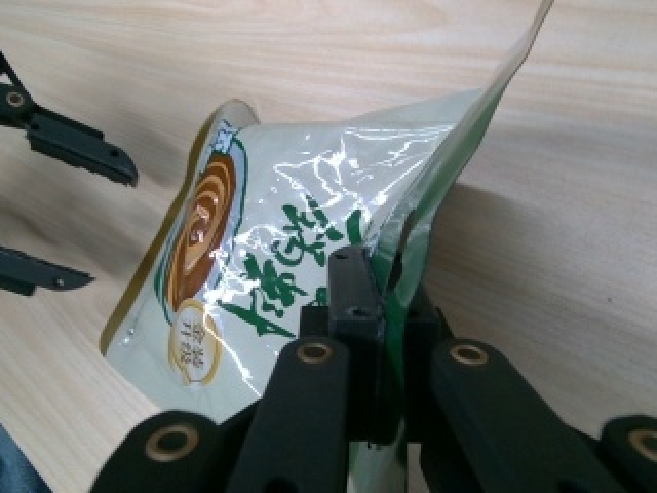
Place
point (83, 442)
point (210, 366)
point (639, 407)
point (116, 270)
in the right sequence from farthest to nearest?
point (116, 270), point (83, 442), point (210, 366), point (639, 407)

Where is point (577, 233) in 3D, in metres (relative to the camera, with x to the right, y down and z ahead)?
(0.074, -0.004, 0.133)

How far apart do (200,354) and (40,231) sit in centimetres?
14.3

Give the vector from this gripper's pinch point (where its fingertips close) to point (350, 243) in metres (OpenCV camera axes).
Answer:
(-0.001, -0.007, 0.008)

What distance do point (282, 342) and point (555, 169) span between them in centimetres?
10.2

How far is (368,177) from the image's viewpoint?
122 millimetres

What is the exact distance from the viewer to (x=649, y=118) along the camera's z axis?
13.5cm

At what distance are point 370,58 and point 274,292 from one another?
0.11 m

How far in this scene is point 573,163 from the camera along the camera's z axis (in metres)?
0.14

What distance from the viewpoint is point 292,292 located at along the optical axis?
14.0 cm

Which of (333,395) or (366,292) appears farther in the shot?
(366,292)

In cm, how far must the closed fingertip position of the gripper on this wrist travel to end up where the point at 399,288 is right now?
2.6

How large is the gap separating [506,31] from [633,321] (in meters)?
0.11

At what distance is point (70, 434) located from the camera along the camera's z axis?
0.599 ft

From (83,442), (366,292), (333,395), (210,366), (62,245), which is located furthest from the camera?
(62,245)

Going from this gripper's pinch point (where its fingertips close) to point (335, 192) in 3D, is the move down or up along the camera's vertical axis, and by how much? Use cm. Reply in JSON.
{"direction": "up", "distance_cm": 2.2}

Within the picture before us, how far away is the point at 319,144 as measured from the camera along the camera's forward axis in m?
0.14

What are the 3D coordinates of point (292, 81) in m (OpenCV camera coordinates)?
(-0.016, -0.073, 0.198)

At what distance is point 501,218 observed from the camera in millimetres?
143

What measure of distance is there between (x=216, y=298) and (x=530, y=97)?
127 millimetres

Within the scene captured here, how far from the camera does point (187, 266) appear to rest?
0.16 meters

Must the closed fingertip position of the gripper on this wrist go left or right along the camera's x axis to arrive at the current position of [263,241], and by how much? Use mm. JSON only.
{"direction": "left", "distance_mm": 28}

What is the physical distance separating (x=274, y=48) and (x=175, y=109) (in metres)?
0.06

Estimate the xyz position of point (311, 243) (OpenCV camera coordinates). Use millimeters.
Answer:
(-5, -1, 138)

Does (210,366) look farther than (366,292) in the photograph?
Yes

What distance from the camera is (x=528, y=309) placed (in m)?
0.13

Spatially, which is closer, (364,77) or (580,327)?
(580,327)
